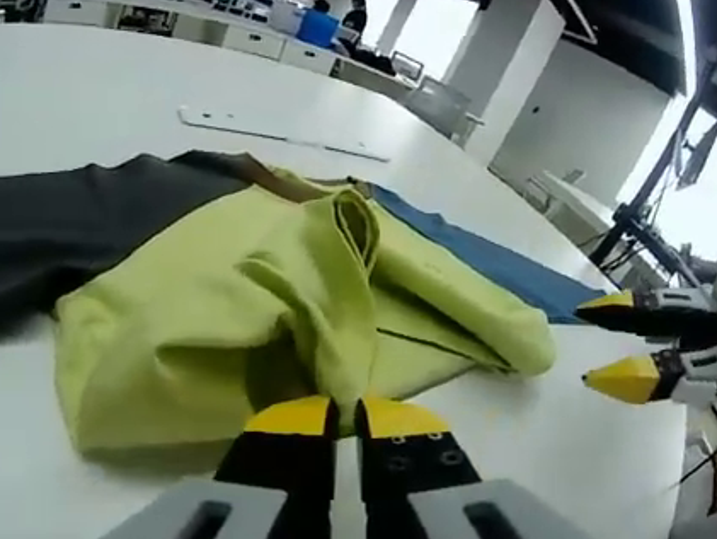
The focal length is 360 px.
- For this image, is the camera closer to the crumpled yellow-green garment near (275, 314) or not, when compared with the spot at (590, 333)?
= yep
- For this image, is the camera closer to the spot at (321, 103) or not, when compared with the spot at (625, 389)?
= nope
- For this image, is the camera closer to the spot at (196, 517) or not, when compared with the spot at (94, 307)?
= yep
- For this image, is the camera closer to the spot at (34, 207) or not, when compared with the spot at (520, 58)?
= yep
